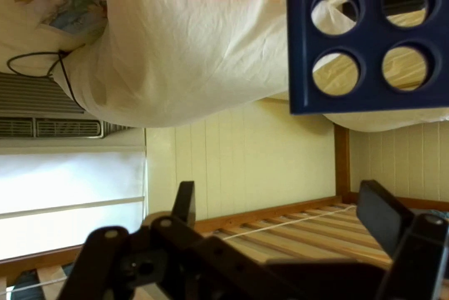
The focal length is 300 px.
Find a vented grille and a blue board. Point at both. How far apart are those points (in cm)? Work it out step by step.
Vented grille: at (52, 128), depth ≈ 102.5 cm
Blue board: at (438, 38), depth ≈ 15.2 cm
Offset across the image ≈ 67.6 cm
Depth offset = 102.5 − 15.2 = 87.3 cm
Straight-line distance = √(offset across the image² + depth offset²) = √(67.6² + 87.3²) = 110.4 cm
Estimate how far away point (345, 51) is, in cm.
16.7
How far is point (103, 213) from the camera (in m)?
1.128
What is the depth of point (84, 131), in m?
1.085
